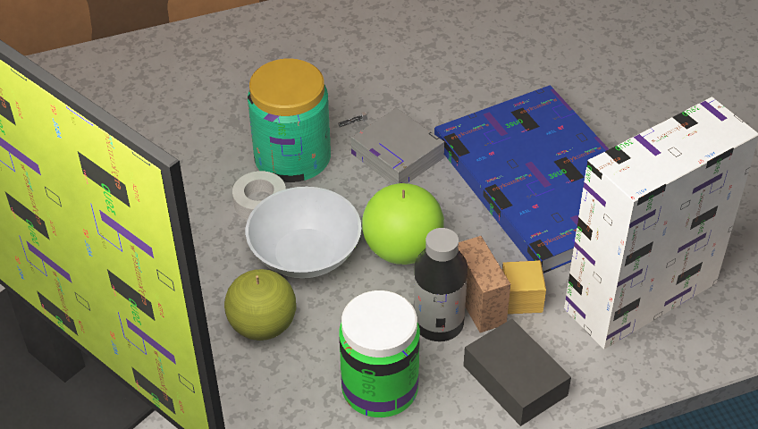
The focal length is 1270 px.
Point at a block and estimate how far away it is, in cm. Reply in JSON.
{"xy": [517, 372], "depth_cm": 117.9}
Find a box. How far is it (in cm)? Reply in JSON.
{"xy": [657, 220], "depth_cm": 112.6}
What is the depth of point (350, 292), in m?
1.284
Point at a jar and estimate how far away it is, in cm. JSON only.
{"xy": [379, 353], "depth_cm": 110.8}
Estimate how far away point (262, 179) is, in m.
1.367
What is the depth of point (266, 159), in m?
1.367
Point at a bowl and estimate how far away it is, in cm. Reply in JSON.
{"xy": [303, 231], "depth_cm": 133.5}
